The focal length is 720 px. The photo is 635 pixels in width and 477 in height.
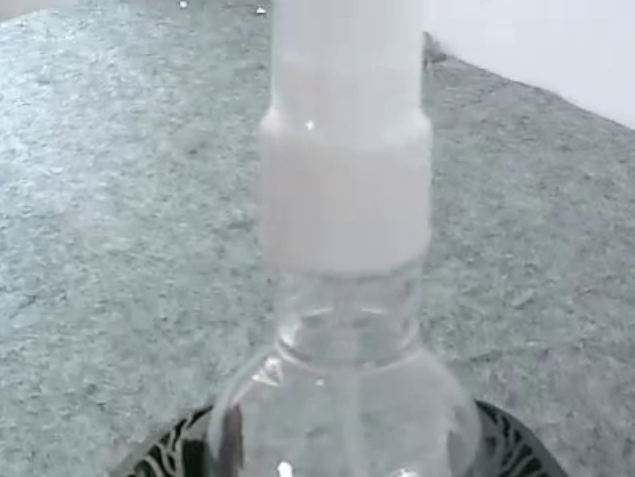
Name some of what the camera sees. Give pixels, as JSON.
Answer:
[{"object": "clear bottle", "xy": [342, 431]}]

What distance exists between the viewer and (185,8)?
24.04 inches

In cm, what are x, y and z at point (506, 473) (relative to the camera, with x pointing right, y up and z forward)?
(2.9, -3.6, 10.6)

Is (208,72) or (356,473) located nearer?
(356,473)

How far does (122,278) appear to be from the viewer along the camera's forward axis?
0.386 meters

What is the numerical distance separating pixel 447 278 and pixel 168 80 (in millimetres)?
259

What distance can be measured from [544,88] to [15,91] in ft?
1.267

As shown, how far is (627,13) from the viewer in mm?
493

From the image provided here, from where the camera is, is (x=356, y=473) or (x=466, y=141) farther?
(x=466, y=141)

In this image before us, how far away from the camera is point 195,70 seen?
539 millimetres

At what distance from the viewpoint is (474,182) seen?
0.461 meters

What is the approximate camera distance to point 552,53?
543 mm

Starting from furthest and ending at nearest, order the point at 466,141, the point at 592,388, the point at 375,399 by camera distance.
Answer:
the point at 466,141, the point at 592,388, the point at 375,399

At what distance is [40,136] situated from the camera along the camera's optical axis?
479mm

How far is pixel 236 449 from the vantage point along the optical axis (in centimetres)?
11.5

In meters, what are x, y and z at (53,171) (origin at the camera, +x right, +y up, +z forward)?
(-0.158, 0.040, 0.452)

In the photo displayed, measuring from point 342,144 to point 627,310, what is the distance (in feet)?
1.095

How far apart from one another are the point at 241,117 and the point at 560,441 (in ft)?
0.986
